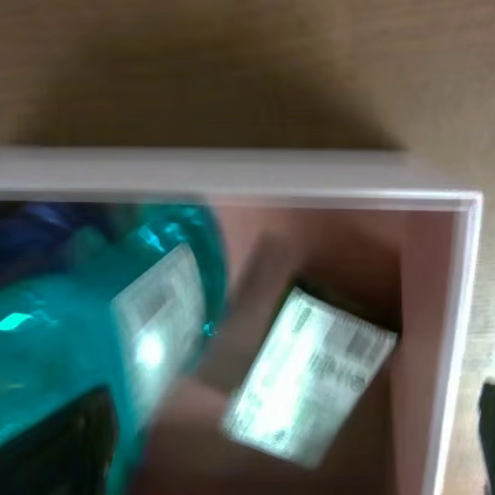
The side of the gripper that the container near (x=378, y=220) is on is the right.
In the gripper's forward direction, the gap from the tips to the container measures 5 in.
